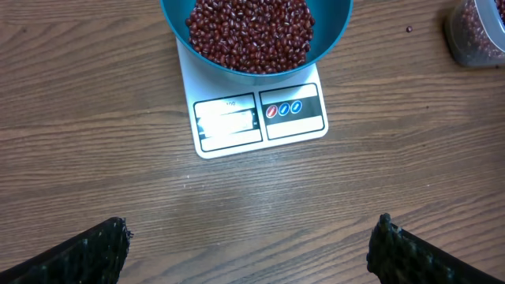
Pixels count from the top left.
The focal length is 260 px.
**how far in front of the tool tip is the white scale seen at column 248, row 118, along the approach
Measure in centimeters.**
19.8 cm

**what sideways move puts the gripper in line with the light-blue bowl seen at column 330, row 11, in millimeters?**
Right 76 mm

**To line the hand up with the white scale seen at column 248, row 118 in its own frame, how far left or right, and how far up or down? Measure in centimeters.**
Left 0.5 cm; down 3.0 cm

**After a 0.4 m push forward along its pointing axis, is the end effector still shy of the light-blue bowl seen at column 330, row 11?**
Nope

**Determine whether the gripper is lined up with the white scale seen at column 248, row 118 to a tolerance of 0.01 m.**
Nope

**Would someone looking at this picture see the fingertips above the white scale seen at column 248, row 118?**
Nope

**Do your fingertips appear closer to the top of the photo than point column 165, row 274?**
Yep

